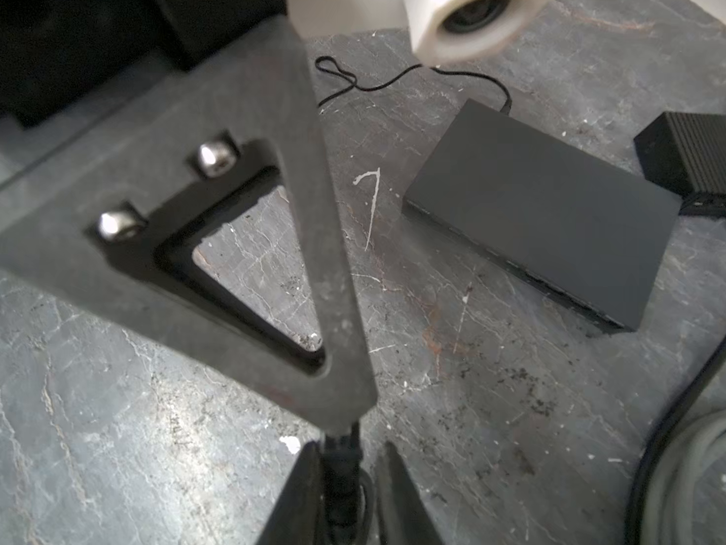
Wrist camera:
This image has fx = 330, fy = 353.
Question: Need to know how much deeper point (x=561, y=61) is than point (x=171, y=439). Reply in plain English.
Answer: That's about 0.113 m.

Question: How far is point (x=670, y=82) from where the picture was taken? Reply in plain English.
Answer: The depth is 0.304 m.

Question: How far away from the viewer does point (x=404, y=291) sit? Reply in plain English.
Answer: Point (x=404, y=291) sits about 0.233 m away.

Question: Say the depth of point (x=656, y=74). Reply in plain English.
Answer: I'd estimate 0.307 m.

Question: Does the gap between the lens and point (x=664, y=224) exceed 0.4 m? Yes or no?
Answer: no

